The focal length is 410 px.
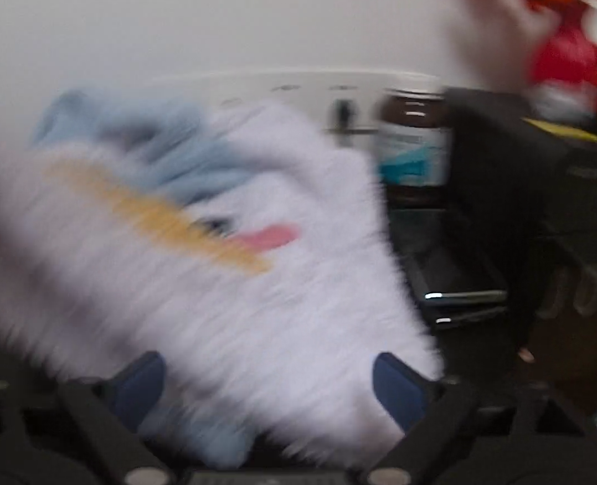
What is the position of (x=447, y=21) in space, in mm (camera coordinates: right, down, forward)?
(224, -327, 519)

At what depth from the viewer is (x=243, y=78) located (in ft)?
1.820

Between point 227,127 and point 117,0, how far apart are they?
29.2 centimetres

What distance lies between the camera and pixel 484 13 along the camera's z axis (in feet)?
1.668

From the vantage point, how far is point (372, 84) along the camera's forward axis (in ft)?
1.836

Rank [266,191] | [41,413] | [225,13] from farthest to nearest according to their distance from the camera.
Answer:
[225,13] → [266,191] → [41,413]

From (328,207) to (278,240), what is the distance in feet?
0.232

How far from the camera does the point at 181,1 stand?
1.646ft

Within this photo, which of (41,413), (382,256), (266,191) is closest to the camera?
(41,413)

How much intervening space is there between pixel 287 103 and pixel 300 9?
0.143 m

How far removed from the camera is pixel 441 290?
0.323 meters

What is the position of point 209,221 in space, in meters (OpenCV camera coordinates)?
(-0.082, -0.020, 0.373)

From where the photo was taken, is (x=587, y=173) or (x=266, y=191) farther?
(x=266, y=191)

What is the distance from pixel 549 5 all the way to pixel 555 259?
1.053 ft

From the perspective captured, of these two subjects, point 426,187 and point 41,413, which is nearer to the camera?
point 41,413

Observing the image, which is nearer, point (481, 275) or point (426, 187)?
point (481, 275)

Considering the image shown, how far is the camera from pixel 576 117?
0.360 m

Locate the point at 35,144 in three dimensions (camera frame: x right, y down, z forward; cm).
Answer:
(-36.3, -14.3, 48.0)

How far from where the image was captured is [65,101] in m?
0.497

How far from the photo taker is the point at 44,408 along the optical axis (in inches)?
2.76

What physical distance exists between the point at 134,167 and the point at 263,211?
0.194 m

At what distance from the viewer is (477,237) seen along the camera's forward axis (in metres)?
0.401

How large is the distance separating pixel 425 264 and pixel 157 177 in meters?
0.290
